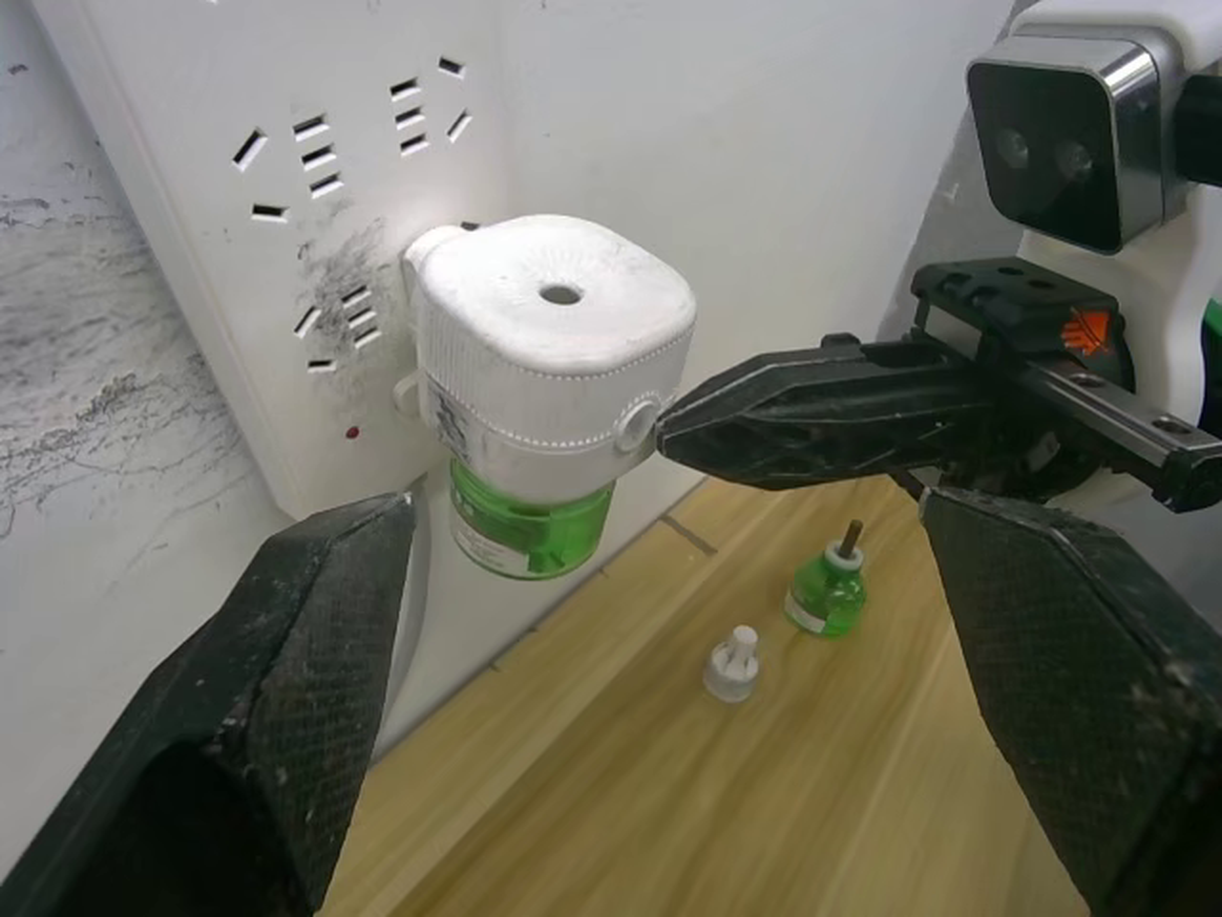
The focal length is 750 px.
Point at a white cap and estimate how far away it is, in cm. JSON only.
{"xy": [730, 665], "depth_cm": 37.6}
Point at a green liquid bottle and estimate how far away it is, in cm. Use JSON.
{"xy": [520, 530], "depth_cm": 17.2}
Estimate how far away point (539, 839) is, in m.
0.318
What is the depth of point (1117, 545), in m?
0.074
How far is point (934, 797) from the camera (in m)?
0.363
